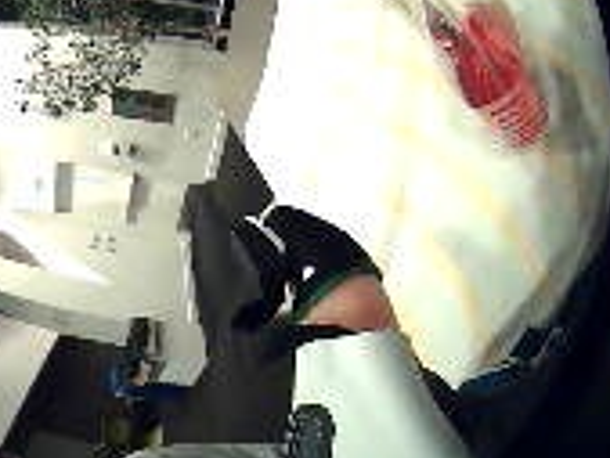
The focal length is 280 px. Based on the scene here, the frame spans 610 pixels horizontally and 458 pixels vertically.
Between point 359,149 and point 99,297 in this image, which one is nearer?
point 359,149

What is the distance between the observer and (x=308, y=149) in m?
0.480

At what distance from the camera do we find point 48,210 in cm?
244.5

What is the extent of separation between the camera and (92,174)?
2.441 m

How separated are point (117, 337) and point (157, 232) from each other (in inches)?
52.96

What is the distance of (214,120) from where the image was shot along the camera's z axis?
2.643 metres

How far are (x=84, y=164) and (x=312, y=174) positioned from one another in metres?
2.973

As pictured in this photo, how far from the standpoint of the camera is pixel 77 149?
85.38 inches

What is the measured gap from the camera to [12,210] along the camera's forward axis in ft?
7.294

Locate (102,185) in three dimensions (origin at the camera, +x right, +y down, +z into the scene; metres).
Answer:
(-2.193, -0.393, 2.577)

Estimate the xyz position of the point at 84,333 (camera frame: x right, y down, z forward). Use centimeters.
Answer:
(-211.9, 134.6, 244.0)

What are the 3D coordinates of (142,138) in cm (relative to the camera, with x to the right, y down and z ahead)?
(-158.7, -89.0, 242.9)

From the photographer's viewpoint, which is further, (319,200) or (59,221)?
(59,221)

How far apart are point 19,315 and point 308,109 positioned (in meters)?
3.527

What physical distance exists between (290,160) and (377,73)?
233mm

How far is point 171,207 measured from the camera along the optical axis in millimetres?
3070

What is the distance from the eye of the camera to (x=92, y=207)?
268.0 cm

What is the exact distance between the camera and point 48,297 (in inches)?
84.47

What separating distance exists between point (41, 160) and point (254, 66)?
305.7cm

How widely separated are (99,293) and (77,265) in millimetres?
909

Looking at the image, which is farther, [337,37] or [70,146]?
[70,146]
